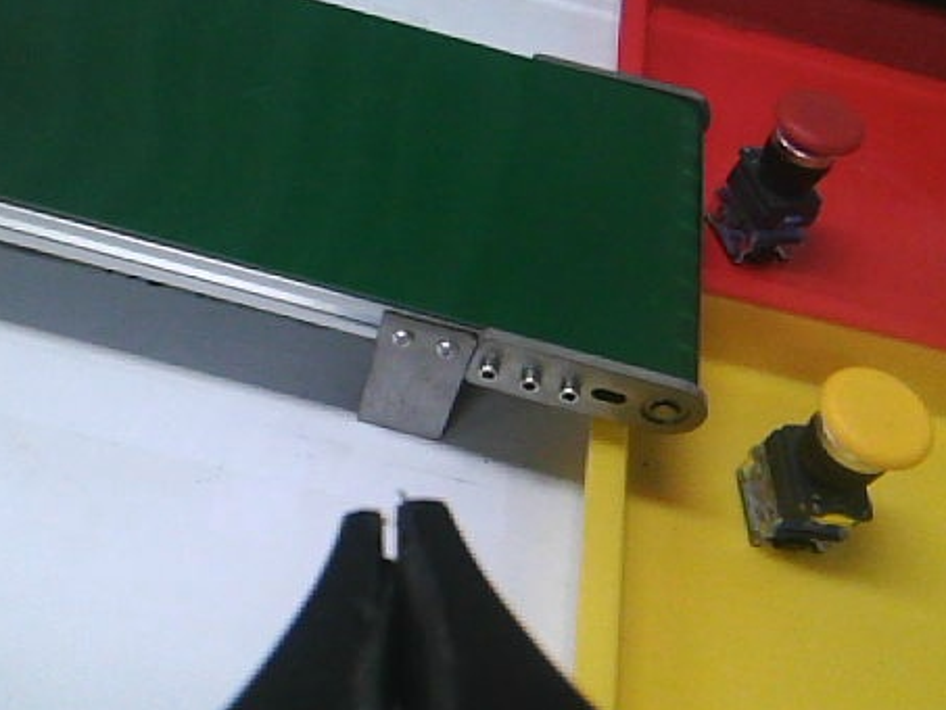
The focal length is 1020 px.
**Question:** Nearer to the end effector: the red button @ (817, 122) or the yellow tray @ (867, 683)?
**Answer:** the yellow tray

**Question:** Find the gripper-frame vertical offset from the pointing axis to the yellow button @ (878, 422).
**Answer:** 3.3 inches down

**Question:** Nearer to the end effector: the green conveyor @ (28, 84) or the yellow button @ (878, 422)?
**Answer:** the yellow button

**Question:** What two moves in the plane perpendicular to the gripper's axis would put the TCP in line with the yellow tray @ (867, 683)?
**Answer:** 6.5 inches right, 7.0 inches down

